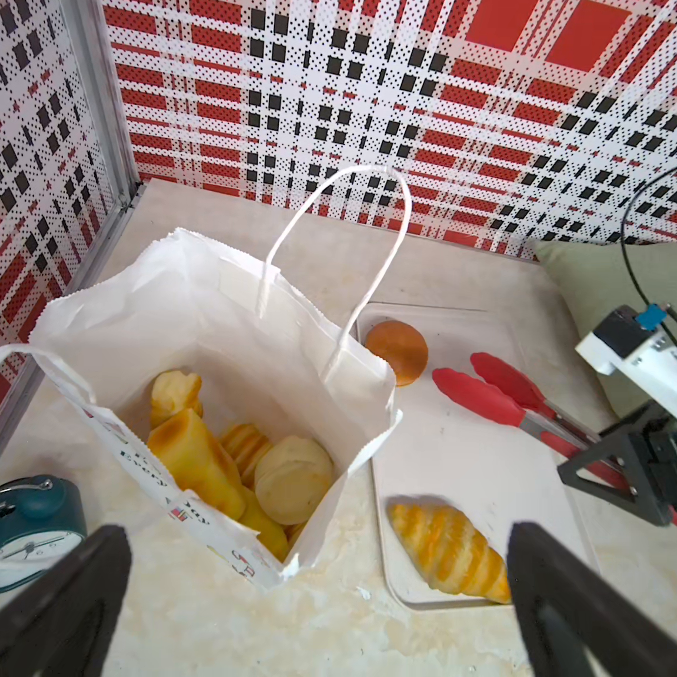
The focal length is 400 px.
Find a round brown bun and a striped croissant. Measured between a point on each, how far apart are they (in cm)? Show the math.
Round brown bun: at (396, 349), depth ≈ 54.7 cm
Striped croissant: at (447, 548), depth ≈ 41.6 cm
Offset across the image ≈ 18.9 cm
Depth offset = 54.7 - 41.6 = 13.1 cm
Straight-line distance = √(offset across the image² + depth offset²) = √(18.9² + 13.1²) = 23.0 cm
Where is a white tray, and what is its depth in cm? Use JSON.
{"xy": [447, 460], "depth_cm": 52.1}
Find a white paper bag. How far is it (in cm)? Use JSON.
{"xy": [234, 312], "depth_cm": 34.4}
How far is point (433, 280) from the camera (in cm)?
69.9
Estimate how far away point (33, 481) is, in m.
0.351
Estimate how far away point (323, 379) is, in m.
0.324
